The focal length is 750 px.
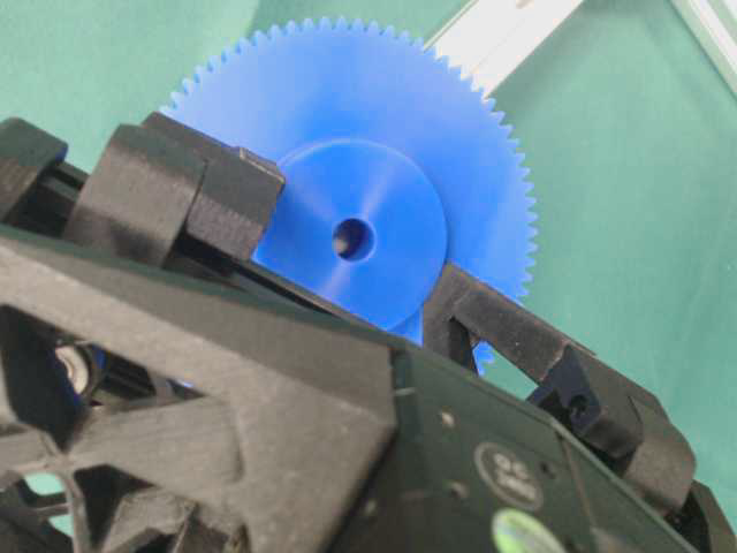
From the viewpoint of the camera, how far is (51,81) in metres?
0.290

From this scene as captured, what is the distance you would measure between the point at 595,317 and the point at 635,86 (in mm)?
100

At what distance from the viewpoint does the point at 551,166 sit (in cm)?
30.7

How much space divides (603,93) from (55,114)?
0.718 ft

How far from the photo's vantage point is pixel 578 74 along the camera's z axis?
30.3 cm

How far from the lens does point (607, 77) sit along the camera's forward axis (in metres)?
0.306

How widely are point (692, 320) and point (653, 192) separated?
0.224ft

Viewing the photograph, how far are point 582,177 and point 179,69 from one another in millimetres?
168

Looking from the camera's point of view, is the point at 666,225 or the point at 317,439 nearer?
the point at 317,439

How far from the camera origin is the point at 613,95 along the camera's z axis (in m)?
0.307

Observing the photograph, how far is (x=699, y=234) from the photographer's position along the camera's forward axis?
337 mm

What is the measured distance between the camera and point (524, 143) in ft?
1.000

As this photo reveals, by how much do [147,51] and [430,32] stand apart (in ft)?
0.356

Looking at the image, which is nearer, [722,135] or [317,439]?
[317,439]

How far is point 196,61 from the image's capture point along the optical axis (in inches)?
11.27

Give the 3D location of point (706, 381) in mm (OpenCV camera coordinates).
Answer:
(163, 45, 355)

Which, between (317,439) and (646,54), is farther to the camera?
(646,54)

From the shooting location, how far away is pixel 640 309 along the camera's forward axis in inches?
13.33

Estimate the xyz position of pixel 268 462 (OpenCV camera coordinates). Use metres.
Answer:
(-0.011, 0.021, 0.089)

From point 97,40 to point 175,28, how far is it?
31mm

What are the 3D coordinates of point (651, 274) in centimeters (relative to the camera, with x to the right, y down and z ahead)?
(12.9, -0.5, 33.6)
